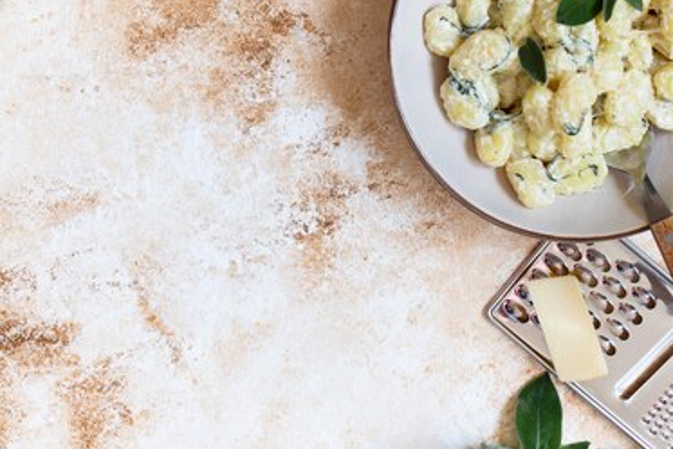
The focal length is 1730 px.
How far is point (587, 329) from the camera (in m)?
0.983
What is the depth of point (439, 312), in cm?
100.5
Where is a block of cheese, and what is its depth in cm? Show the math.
Location: (567, 329)
Edges: (547, 278), (587, 377)
Apparent size = sqrt((587 - 547)^2 + (377 - 278)^2) = 107 px
Actual size: about 6.1 cm
Distance from the camera = focal length * actual size / apparent size = 1730 * 6.1 / 107 = 98.6 cm
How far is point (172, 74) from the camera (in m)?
1.002
